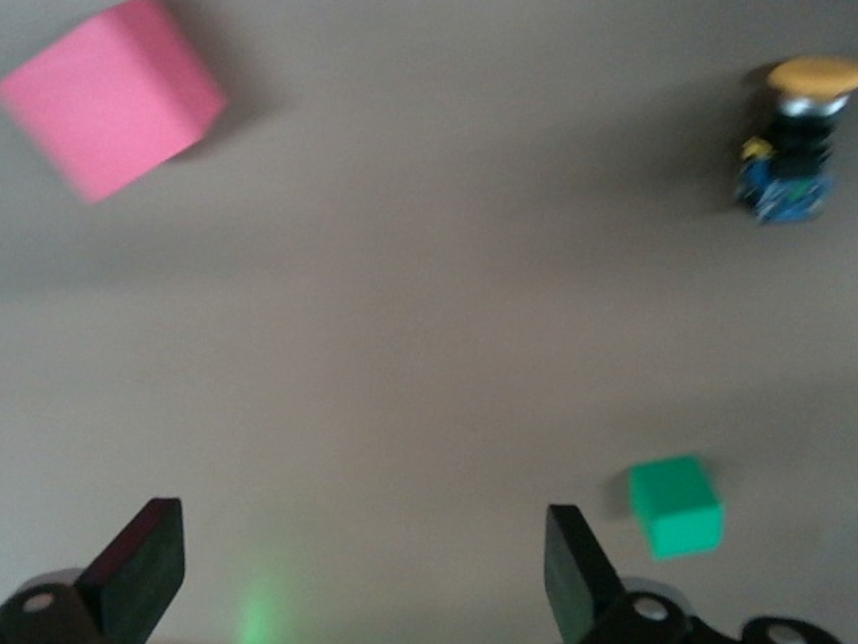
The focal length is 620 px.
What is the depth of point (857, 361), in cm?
42.7
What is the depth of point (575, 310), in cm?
39.3
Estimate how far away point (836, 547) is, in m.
0.55
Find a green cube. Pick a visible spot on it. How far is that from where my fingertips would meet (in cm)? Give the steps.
Where the fingertips would meet: at (365, 537), depth ~ 16.4 cm
Green cube: at (676, 504), depth ~ 44.3 cm
Ahead = object depth - fingertip depth = 44.3 - 16.4 = 27.9 cm
Right of the fingertips ~ 20.7 cm
Down from the fingertips ~ 8.3 cm
Distance = sqrt(ahead**2 + right**2 + down**2) = sqrt(27.9**2 + 20.7**2 + 8.3**2) = 35.7 cm
